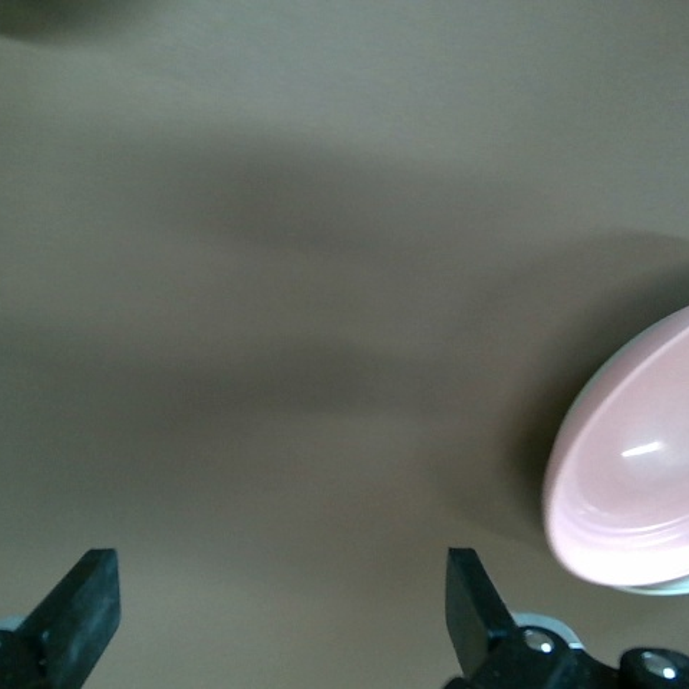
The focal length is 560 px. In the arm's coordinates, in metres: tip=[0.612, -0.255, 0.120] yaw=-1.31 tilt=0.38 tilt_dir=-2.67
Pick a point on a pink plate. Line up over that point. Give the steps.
Pink plate: pixel (661, 480)
Going straight down, the gripper lands at: (276, 367)
Error right in the picture: about 0.214 m
Error up in the picture: about -0.080 m
Picture right, in the arm's axes = (cos(yaw), sin(yaw)) = (cos(-1.31), sin(-1.31)) = (0.258, -0.966)
Picture up, in the arm's axes = (-sin(yaw), cos(yaw)) = (0.966, 0.258)
Move = error right * picture right + error up * picture up = 0.214 * (0.258, -0.966) + (-0.080) * (0.966, 0.258) = (-0.022, -0.227) m
Target = tip + move = (0.612, -0.255) + (-0.022, -0.227) = (0.590, -0.482) m
Distance to move = sqrt((-0.022)^2 + (-0.227)^2) = 0.228 m
Lined up already (within 0.02 m)? 0.228 >= 0.02, so no
